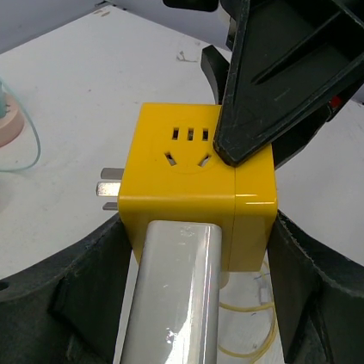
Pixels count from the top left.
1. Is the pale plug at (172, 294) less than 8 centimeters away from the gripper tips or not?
yes
